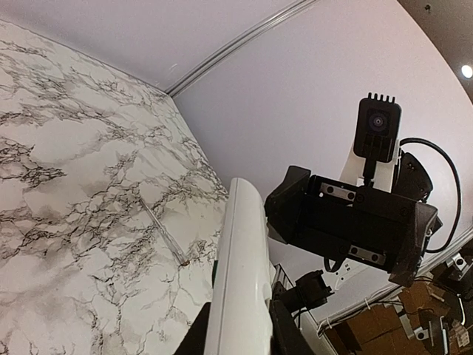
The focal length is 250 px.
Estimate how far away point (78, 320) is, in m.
0.179
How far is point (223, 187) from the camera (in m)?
0.783
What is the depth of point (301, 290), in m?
0.557
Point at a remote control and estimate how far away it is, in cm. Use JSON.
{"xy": [240, 281], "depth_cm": 7.5}
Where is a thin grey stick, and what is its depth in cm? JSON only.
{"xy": [164, 233], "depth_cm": 39.0}
